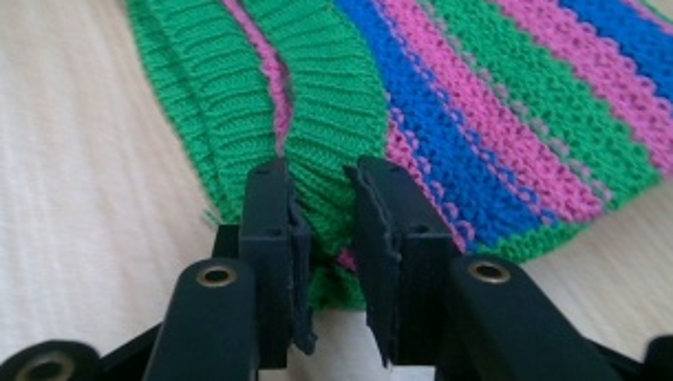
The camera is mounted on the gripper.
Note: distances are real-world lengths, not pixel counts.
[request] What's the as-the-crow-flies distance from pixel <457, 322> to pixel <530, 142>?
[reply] Best guess: 6.1 centimeters.
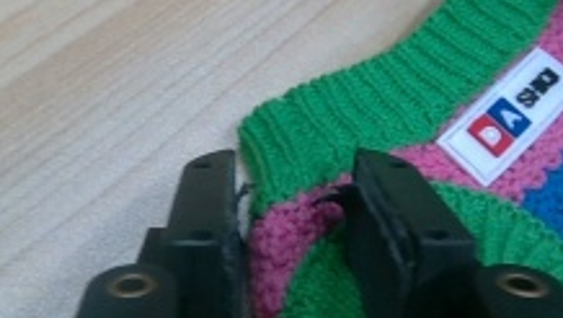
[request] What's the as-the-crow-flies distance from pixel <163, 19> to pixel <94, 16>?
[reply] Best guess: 1.6 centimeters.
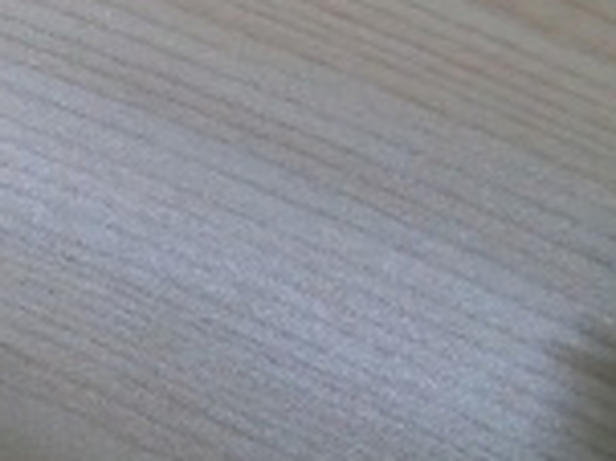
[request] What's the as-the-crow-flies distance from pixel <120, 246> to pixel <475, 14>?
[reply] Best guess: 6.0 centimeters.
